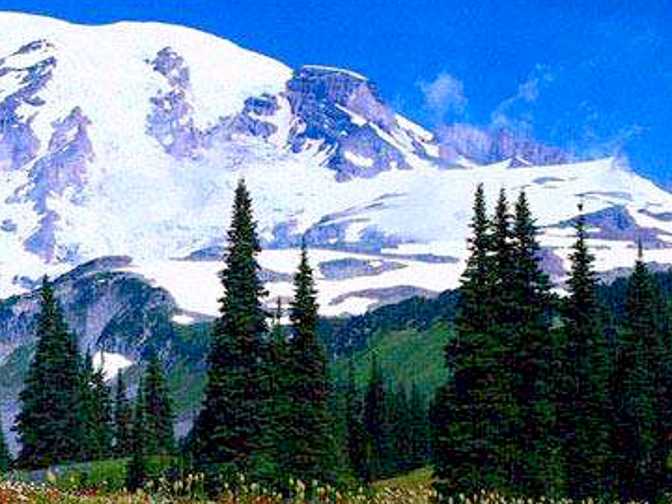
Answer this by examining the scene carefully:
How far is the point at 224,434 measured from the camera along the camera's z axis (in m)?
65.1

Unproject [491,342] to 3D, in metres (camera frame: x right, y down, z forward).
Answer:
(7.69, 4.65, 61.59)

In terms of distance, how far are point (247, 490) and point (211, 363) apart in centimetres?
5048

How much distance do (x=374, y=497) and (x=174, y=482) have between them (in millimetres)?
3602

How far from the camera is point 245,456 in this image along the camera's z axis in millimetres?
64256

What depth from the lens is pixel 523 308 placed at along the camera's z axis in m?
63.5

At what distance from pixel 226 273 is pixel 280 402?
7986 mm

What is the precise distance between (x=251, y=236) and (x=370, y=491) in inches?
2003

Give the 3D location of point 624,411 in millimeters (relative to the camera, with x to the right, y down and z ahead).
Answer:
(19212, 10960, 83949)

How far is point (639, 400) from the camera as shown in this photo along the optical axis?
84344 millimetres

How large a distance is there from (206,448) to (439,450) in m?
13.1

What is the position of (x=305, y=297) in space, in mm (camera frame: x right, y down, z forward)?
(-1943, 2704, 68923)

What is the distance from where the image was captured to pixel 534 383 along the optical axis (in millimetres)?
62342

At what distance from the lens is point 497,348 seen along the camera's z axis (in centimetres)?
6151

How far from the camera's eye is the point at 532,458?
2411 inches

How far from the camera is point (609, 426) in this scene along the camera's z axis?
75894 millimetres

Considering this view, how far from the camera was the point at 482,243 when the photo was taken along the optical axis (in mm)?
63318
